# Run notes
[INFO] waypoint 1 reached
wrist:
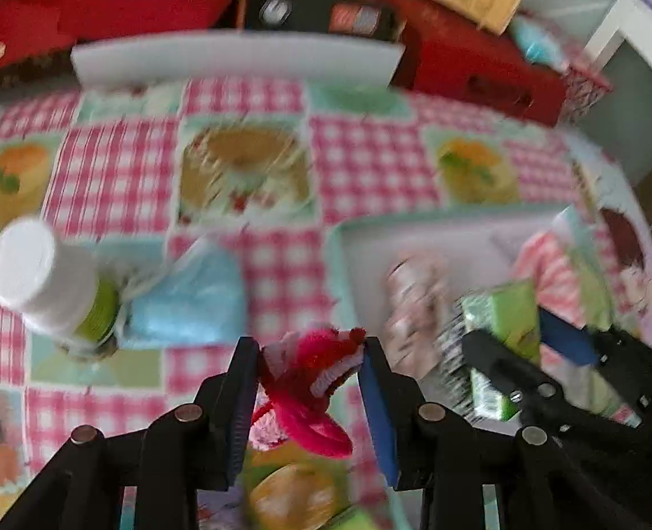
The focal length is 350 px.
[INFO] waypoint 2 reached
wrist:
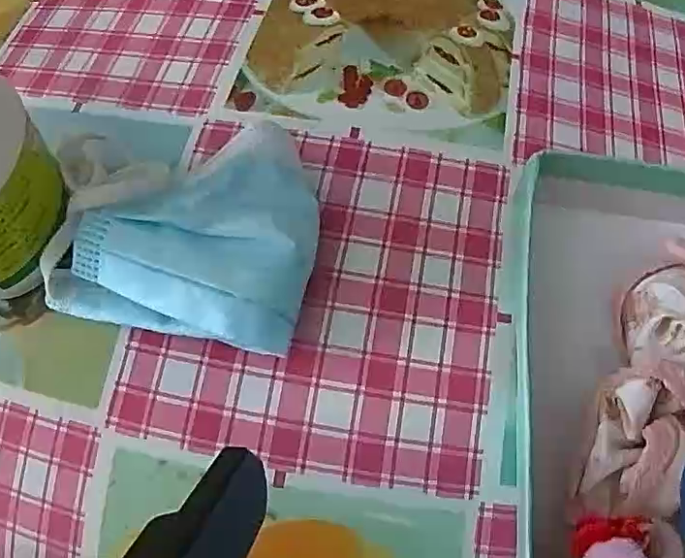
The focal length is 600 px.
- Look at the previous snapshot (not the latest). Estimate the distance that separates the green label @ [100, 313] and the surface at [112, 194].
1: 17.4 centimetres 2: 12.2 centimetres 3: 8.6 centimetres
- 2
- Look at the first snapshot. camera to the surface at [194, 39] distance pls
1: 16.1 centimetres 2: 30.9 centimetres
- 2
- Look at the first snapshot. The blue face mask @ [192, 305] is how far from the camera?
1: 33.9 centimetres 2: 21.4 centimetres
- 2
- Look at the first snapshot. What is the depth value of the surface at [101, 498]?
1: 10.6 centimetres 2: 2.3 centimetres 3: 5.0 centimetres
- 3
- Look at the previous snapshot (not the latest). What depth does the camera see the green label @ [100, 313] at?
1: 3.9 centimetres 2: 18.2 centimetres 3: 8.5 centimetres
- 2
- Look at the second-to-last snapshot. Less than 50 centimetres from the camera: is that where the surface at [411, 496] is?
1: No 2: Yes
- 2
